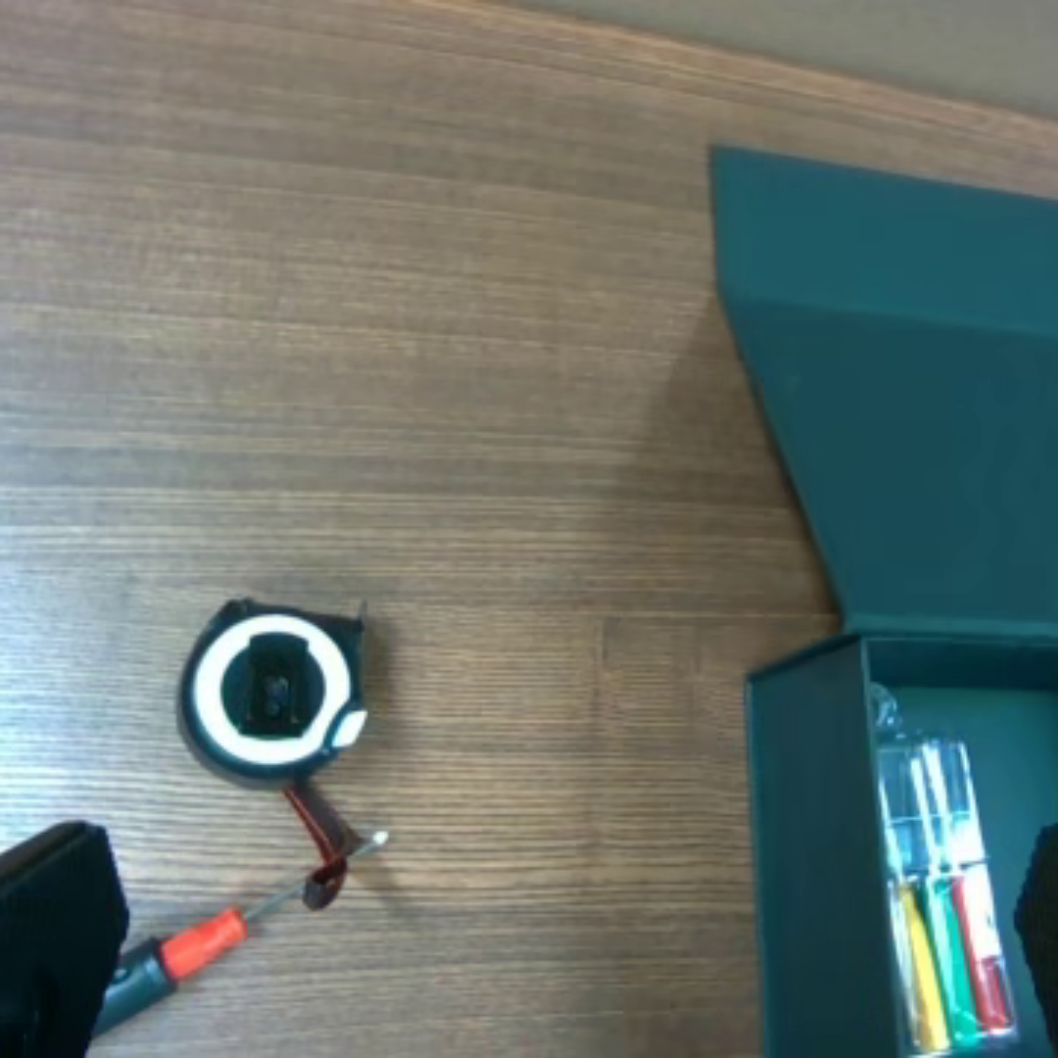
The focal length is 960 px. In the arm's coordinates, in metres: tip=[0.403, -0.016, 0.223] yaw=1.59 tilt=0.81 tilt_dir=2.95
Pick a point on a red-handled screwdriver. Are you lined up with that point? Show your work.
Red-handled screwdriver: at (160, 959)
Going straight down, the gripper lands at: (417, 858)
Gap right in the picture ≈ -0.074 m
Gap up in the picture ≈ -0.029 m
Picture right, in the arm's axes = (cos(yaw), sin(yaw)) = (cos(1.59), sin(1.59)) = (-0.019, 1.000)
Picture up, in the arm's axes = (-sin(yaw), cos(yaw)) = (-1.000, -0.019)
Move = gap right · picture right + gap up · picture up = -0.074 · (-0.019, 1.000) + (-0.029) · (-1.000, -0.019) = (0.030, -0.073) m
Target = tip + move = (0.403, -0.016) + (0.030, -0.073) = (0.433, -0.089) m
Length of the move = √(0.030² + (-0.073)²) = 0.079 m
Lined up (within 0.02 m)? 0.079 ≥ 0.02, so no
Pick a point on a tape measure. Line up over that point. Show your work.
Tape measure: at (271, 706)
Going straight down, the gripper lands at: (417, 858)
Gap right in the picture ≈ -0.047 m
Gap up in the picture ≈ 0.043 m
Picture right, in the arm's axes = (cos(yaw), sin(yaw)) = (cos(1.59), sin(1.59)) = (-0.019, 1.000)
Picture up, in the arm's axes = (-sin(yaw), cos(yaw)) = (-1.000, -0.019)
Move = gap right · picture right + gap up · picture up = -0.047 · (-0.019, 1.000) + 0.043 · (-1.000, -0.019) = (-0.042, -0.048) m
Target = tip + move = (0.403, -0.016) + (-0.042, -0.048) = (0.361, -0.064) m
Length of the move = √((-0.042)² + (-0.048)²) = 0.064 m
Lined up already (within 0.02 m)? 0.064 ≥ 0.02, so no
